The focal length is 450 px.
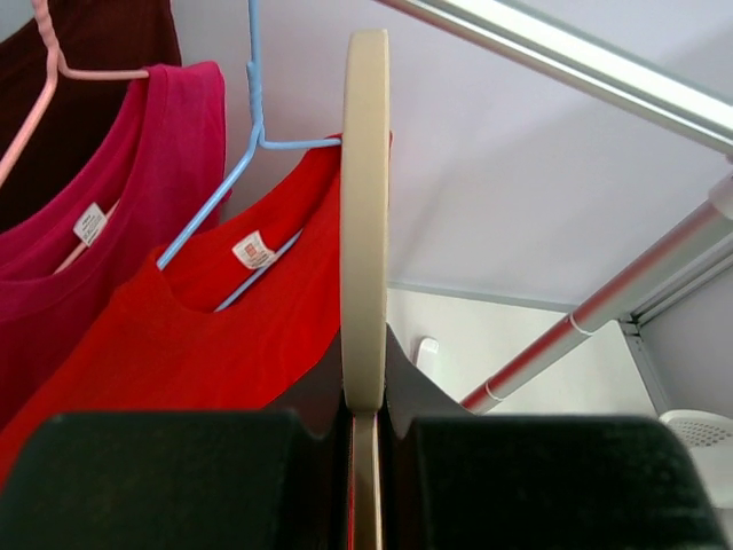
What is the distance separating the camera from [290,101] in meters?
0.503

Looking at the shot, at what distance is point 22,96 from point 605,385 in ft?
2.878

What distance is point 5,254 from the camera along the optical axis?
22.4cm

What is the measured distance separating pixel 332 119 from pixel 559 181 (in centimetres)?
33.3

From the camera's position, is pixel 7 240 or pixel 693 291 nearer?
pixel 7 240

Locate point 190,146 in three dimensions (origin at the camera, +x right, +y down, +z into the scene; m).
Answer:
(-0.153, -0.112, 0.378)

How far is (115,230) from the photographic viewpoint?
1.027 ft

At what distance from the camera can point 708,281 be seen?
0.831 meters

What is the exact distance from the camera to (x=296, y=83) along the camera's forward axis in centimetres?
48.6

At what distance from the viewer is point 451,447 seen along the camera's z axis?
0.107 feet

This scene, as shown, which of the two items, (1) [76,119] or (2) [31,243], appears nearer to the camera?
(2) [31,243]

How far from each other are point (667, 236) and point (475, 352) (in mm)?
526

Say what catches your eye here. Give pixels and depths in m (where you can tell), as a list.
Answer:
- metal rail (574, 59): 0.176 m
- cream hanger (367, 206)
- red t-shirt (206, 343)
- thin blue hanger (257, 119)

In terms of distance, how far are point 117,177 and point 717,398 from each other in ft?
3.210

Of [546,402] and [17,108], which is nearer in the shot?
[17,108]

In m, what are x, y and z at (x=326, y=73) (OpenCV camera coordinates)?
(-0.047, -0.221, 0.481)

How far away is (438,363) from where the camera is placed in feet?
2.354

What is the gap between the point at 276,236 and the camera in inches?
12.66
